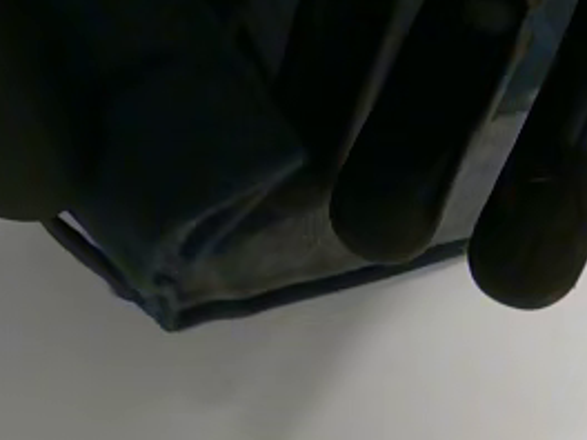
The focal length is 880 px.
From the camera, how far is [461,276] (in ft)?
0.73

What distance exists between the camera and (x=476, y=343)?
0.22 m

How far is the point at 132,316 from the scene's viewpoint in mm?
184

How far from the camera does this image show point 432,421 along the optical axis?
0.673 ft

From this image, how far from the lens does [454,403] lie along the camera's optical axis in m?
0.21

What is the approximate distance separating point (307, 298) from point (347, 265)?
12mm

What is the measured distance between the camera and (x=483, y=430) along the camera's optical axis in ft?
0.69

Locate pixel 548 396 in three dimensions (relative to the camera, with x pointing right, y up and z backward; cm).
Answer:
(6.4, -4.5, -22.1)

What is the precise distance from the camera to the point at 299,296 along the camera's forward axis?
20.0 centimetres

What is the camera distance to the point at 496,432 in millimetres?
211

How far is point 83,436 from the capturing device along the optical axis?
17.2 cm

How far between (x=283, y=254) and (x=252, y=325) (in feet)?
0.06

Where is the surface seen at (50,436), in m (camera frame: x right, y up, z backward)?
(-0.048, -0.043, -0.170)

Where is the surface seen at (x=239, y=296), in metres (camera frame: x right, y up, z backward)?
(-0.012, -0.017, -0.192)
